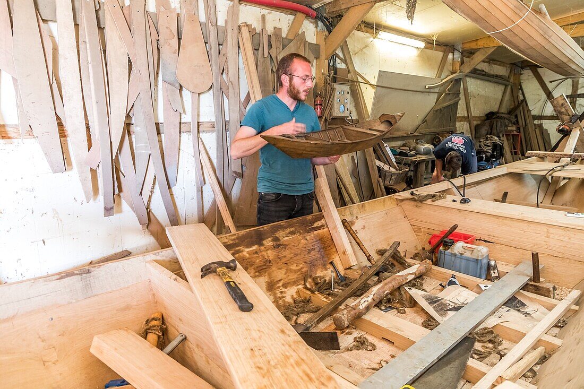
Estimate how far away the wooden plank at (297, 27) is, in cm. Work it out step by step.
Endpoints: (302, 13), (289, 38)
True span ≈ 27.7 cm
Apparent span = sqrt((302 - 289)^2 + (38 - 13)^2) = 28 px
Focal length ≈ 360 px
Distance = focal length * true span / apparent span = 360 * 27.7 / 28 = 356.1 cm
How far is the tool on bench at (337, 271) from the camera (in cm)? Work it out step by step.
Endpoints: (331, 260), (343, 281)
True span ≈ 13.6 cm
Apparent span = sqrt((343 - 331)^2 + (281 - 260)^2) = 24 px
Distance = focal length * true span / apparent span = 360 * 13.6 / 24 = 204.0 cm
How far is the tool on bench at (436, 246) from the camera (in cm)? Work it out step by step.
Endpoints: (413, 259), (458, 225)
True span ≈ 33.0 cm
Apparent span = sqrt((458 - 413)^2 + (259 - 225)^2) = 56 px
Distance = focal length * true span / apparent span = 360 * 33.0 / 56 = 212.1 cm
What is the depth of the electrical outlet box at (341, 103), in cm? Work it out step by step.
Endpoints: (344, 84), (342, 117)
True span ≈ 37.6 cm
Apparent span = sqrt((344 - 342)^2 + (117 - 84)^2) = 33 px
Distance = focal length * true span / apparent span = 360 * 37.6 / 33 = 410.2 cm
